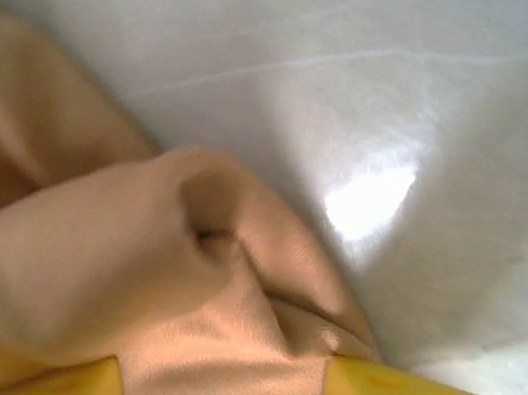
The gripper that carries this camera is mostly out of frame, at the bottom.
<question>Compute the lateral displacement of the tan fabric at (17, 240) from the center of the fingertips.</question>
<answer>34 millimetres left</answer>
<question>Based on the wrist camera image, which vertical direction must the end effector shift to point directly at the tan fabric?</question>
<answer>Up</answer>
